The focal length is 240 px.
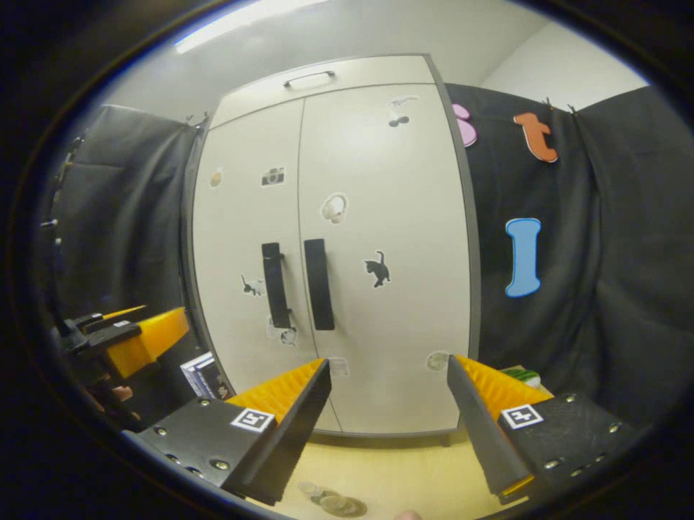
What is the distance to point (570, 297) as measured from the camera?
554 mm

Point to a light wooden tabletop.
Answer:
(386,469)

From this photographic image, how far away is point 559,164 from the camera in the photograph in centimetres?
51.8

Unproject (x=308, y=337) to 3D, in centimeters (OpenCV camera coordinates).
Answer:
(-6.7, 14.2, 35.6)

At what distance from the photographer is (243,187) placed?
0.353 m

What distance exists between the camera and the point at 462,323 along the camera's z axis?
307mm

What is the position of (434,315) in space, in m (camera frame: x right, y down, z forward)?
(0.127, 0.094, 0.316)

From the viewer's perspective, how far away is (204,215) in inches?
14.59

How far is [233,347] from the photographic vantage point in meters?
0.384

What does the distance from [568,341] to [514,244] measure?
23.09 inches

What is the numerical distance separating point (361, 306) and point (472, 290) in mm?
169

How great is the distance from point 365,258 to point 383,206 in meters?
0.088

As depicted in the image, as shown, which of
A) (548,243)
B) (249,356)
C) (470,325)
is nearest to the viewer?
(470,325)

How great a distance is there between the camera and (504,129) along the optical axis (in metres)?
0.556

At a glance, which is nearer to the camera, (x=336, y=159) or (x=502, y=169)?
(x=336, y=159)

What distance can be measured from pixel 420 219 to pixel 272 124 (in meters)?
0.330

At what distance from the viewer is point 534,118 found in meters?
0.511

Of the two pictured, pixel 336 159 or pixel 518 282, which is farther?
pixel 518 282
